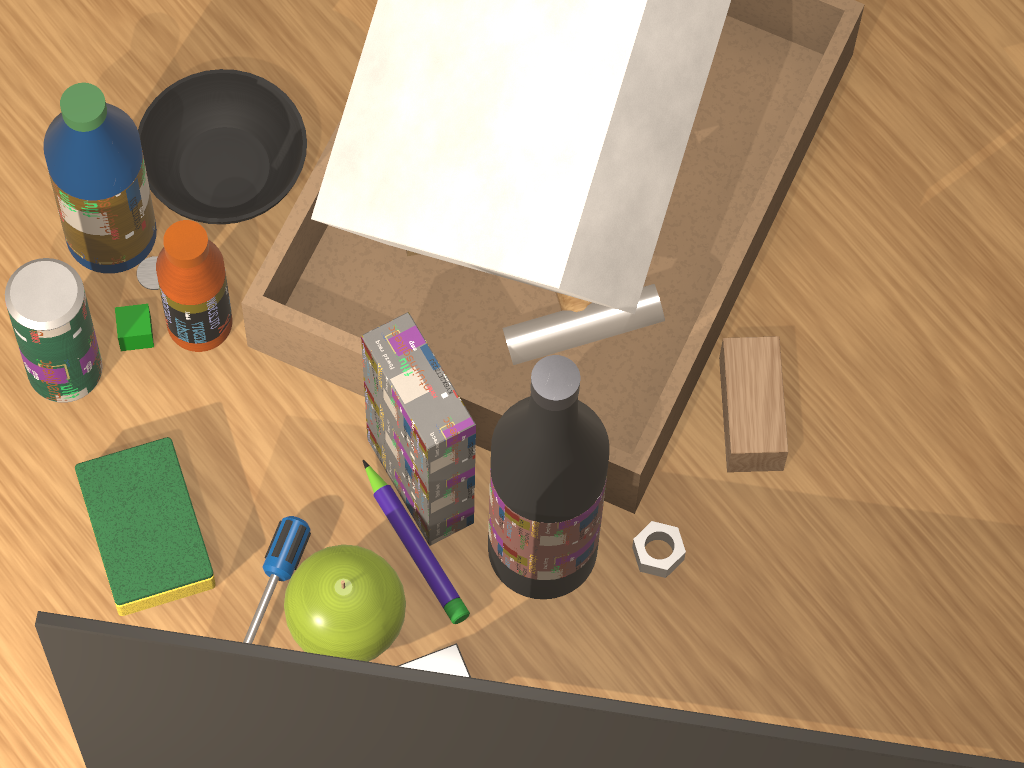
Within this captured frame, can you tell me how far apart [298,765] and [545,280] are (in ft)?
1.29

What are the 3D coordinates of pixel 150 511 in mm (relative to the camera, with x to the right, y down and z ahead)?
(-247, 87, 2245)

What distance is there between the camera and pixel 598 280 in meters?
2.12

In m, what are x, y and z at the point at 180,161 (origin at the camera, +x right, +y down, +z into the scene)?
(-0.240, -0.161, 2.377)

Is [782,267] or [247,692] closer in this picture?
[247,692]

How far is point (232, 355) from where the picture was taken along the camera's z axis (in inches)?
91.46

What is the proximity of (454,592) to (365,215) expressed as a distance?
26.4 centimetres

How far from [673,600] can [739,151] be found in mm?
349

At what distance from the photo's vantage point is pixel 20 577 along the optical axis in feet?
7.40

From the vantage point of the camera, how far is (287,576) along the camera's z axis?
2.24 metres

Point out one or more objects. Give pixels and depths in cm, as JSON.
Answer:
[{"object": "bottle", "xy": [99, 182], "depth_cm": 221.7}, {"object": "bowl", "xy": [222, 146], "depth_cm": 238.3}]

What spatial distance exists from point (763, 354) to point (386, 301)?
0.892 feet

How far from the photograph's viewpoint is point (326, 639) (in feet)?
7.15

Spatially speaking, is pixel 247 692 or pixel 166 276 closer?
pixel 247 692

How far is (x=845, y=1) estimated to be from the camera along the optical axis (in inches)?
92.82

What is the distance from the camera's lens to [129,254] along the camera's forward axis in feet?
7.63

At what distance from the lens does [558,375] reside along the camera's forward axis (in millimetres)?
1994

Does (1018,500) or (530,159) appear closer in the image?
(530,159)
